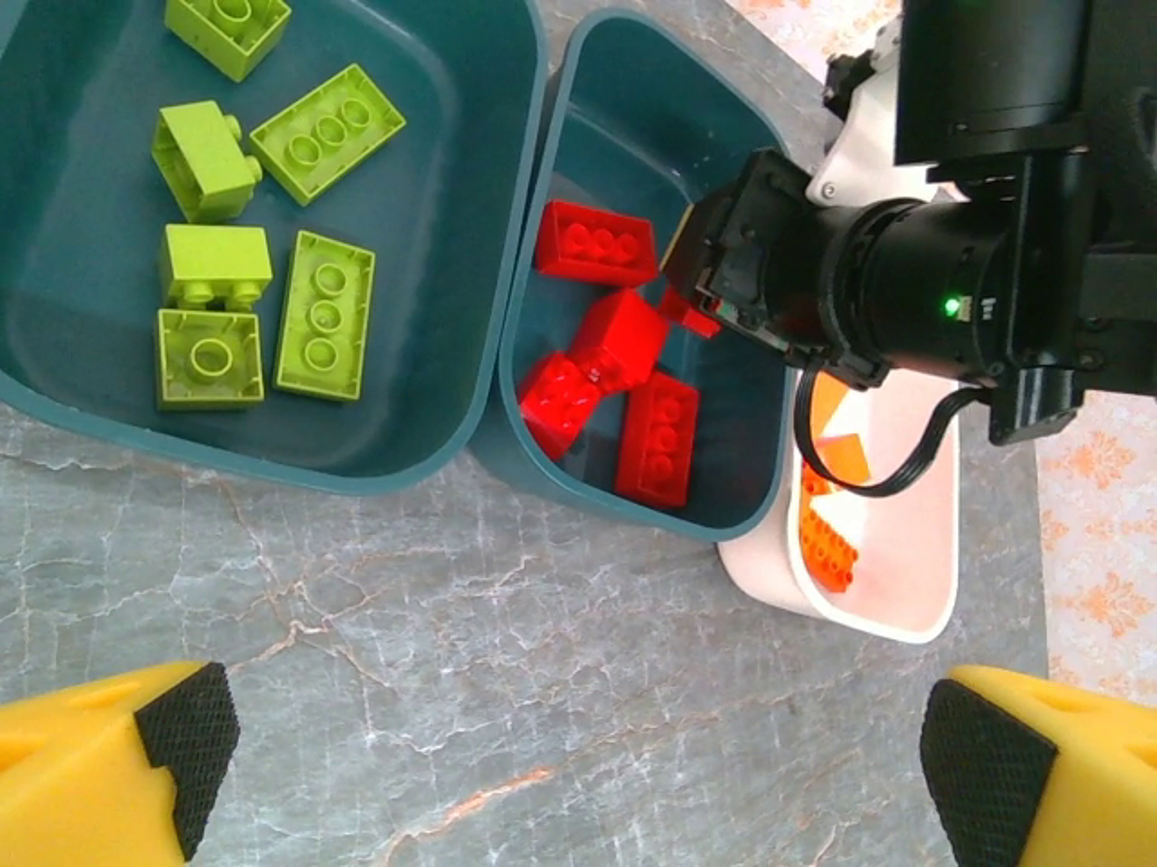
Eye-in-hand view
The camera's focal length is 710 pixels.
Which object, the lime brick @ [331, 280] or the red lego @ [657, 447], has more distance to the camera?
I think the red lego.
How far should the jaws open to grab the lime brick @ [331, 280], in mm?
I'd put it at 32 mm.
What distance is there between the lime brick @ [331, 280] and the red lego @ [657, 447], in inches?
Around 6.8 in.
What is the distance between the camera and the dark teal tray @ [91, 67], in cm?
About 25.2 cm.
